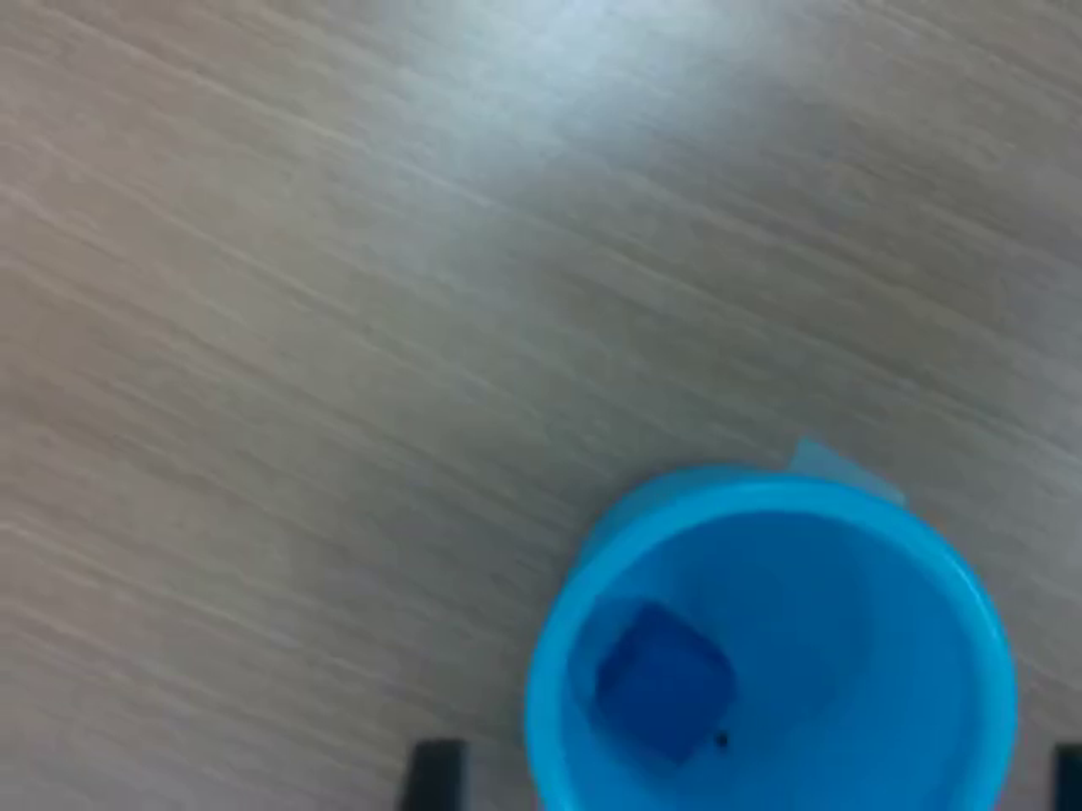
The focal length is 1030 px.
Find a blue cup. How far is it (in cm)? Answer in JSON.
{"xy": [879, 674], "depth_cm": 26.1}
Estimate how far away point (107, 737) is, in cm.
29.2
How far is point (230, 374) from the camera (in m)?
0.280
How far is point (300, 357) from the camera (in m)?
0.279
